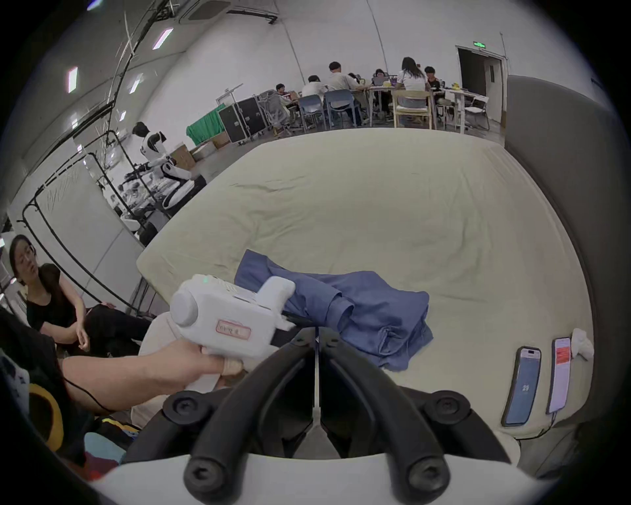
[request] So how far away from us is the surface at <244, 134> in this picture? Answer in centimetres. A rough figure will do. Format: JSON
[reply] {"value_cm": 433}
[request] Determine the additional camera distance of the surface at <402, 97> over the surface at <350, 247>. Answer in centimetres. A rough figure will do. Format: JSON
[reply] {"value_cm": 131}
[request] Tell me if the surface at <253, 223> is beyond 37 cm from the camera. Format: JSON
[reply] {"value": true}
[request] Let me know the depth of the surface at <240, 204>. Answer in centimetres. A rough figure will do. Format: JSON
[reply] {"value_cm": 75}
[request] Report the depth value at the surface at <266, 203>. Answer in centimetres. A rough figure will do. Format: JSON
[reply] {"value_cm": 68}
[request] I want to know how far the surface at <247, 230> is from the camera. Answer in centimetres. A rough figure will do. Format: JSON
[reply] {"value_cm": 60}
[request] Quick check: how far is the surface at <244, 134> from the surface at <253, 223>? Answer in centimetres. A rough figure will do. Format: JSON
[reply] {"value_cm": 521}
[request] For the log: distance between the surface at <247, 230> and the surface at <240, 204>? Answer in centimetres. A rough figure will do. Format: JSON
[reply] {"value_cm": 22}
